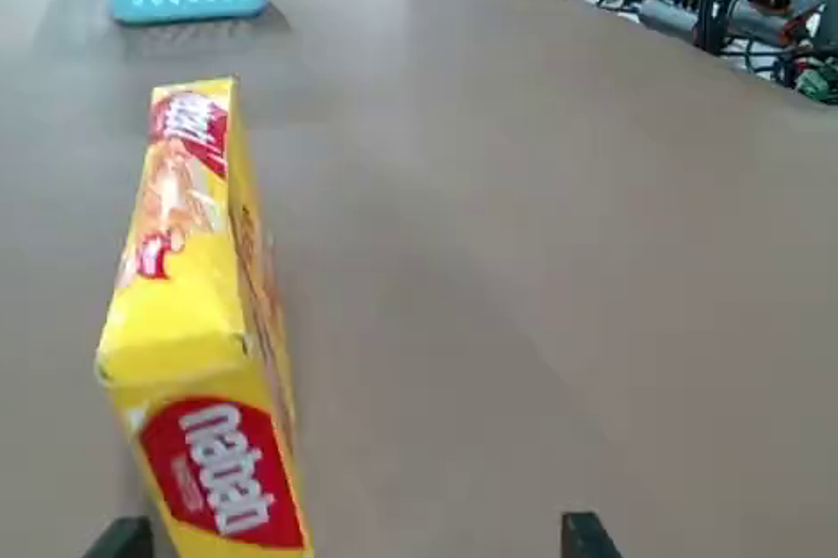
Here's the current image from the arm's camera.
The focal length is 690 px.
the box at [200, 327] separation from fingertips: 5.8cm
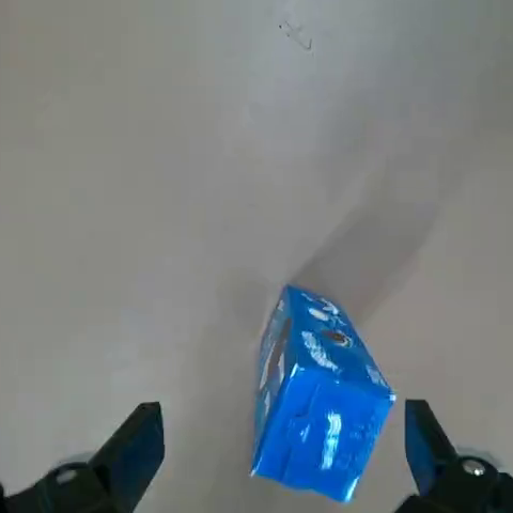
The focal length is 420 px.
the packet at [315, 412] separation from fingertips: 4.3cm
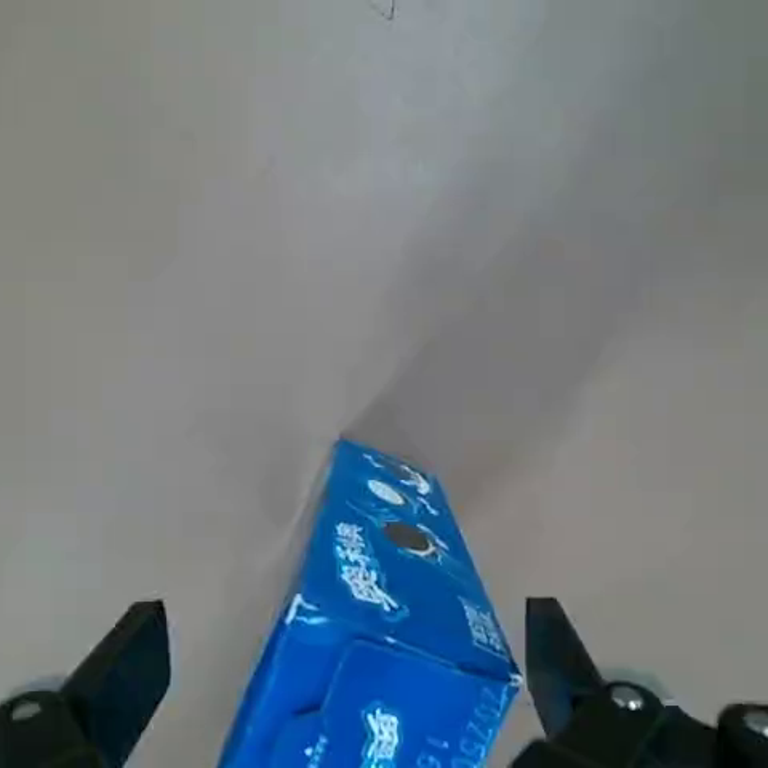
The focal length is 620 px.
the blue cookie packet at [392, 584] separation from fingertips: 1.3cm
